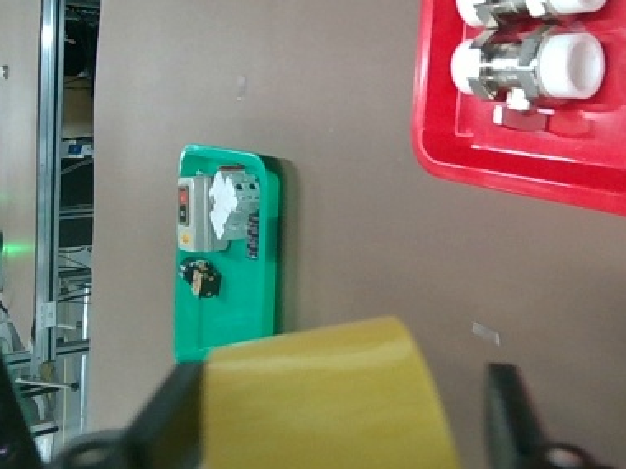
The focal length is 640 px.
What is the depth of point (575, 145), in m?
0.427
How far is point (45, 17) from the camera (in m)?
1.830
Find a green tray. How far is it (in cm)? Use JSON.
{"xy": [242, 313], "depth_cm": 80.8}
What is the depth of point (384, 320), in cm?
16.4
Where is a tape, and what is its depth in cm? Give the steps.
Position in the image: (330, 453)
Edges: (205, 448), (448, 432)
Apparent size = √((448 − 205)² + (448 − 432)²) = 244 px
Actual size ≈ 4.9 cm
Depth = focal length × actual size / apparent size = 640 × 4.9 / 244 = 12.9 cm
